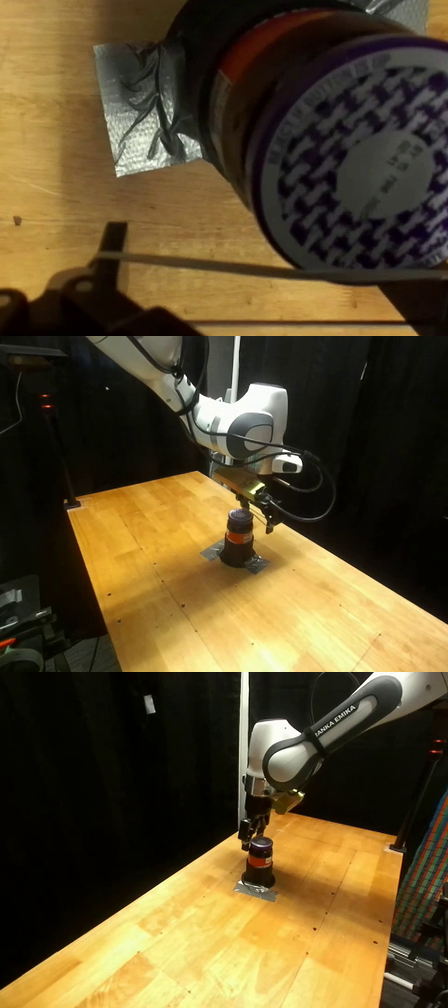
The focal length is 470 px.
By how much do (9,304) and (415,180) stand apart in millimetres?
102

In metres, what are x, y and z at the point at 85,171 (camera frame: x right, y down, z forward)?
(-0.076, 0.002, 0.250)

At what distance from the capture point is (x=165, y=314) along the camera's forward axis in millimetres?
95

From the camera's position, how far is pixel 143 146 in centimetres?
24.7

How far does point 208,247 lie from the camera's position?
280 mm

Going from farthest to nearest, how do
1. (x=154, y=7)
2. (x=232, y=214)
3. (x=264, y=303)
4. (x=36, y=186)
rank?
(x=264, y=303) → (x=232, y=214) → (x=36, y=186) → (x=154, y=7)

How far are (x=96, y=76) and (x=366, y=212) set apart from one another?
156mm

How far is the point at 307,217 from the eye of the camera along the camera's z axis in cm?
12.4

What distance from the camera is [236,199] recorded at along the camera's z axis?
0.885 feet

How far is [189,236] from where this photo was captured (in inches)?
10.85

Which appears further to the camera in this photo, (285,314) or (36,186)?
(285,314)

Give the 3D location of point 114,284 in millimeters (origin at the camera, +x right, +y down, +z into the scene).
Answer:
(-29, 30, 119)

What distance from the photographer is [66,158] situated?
0.245m

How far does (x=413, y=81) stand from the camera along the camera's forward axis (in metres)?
0.115

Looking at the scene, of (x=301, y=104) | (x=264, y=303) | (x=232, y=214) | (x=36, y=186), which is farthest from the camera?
(x=264, y=303)

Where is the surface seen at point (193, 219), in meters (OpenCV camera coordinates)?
(-0.018, 0.030, 0.272)

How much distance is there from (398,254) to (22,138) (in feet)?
0.620

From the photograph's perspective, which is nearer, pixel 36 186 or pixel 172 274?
pixel 36 186

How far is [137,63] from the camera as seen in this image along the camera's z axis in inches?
9.06

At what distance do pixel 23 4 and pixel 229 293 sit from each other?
8.01 inches

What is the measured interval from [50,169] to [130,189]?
45 mm

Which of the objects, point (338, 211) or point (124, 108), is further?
point (124, 108)

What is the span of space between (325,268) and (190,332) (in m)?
0.052
